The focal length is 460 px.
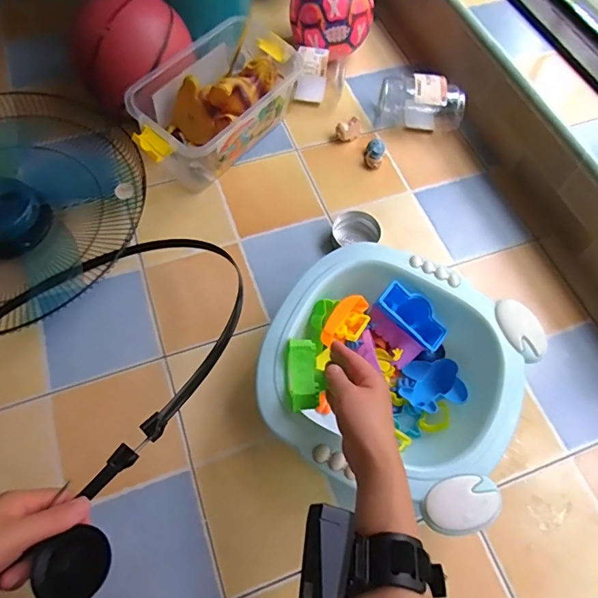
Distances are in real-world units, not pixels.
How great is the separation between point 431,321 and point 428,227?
7.69 inches

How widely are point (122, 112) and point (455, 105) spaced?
558 mm

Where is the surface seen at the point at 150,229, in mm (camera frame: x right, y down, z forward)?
(-238, -112, 735)

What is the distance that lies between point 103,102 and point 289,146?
310 millimetres

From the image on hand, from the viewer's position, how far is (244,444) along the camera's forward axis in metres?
0.580

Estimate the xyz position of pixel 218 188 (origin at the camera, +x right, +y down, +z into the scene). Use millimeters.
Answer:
(-132, -181, 750)

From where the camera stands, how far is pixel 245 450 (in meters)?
0.577

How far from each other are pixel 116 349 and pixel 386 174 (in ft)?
1.690

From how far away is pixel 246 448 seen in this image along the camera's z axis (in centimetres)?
57.7

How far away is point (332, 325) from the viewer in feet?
1.813

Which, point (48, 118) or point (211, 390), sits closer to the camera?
point (211, 390)

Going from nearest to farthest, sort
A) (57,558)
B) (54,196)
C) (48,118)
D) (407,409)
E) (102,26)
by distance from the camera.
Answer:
(57,558) → (407,409) → (102,26) → (54,196) → (48,118)

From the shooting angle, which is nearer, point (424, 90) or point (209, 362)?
point (209, 362)

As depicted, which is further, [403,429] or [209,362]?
[403,429]

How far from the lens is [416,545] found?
337 mm

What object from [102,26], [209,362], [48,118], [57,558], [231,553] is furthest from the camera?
[48,118]

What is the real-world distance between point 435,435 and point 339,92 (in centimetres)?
61.8

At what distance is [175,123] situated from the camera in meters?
0.743

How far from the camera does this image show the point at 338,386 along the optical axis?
1.451ft

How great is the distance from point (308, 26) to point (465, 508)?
0.791 m

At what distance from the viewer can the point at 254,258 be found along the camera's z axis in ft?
2.320

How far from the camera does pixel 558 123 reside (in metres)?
0.667

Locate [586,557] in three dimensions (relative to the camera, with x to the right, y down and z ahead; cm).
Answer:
(33.1, 29.8, 52.8)
